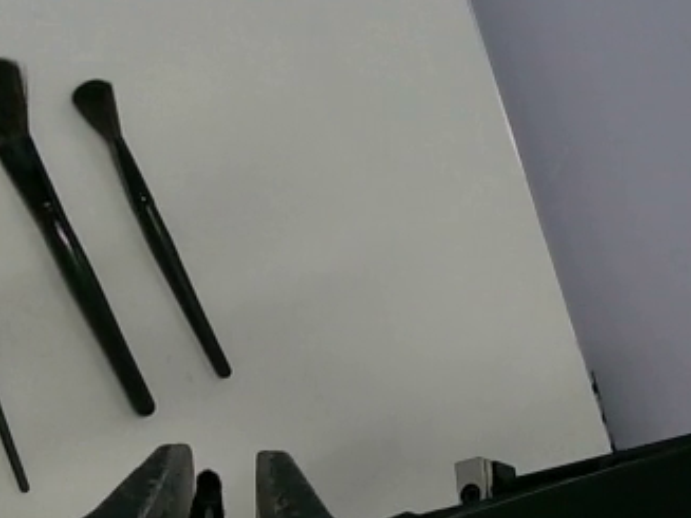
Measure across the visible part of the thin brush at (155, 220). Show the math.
Physical size ≈ 17.2 cm
Edges: (87, 83), (231, 373)
Size in pixels = √((231 - 87)² + (373 - 83)²) = 324 px
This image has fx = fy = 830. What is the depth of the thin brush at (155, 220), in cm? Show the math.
Distance from the camera = focal length · physical size / size in pixels = 830 · 17.2 / 324 = 44.1 cm
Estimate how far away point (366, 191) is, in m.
0.568
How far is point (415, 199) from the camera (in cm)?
60.1
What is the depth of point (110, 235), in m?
0.434
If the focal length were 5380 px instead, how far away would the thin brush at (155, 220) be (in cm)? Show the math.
Distance from the camera = focal length · physical size / size in pixels = 5380 · 17.2 / 324 = 285.6 cm
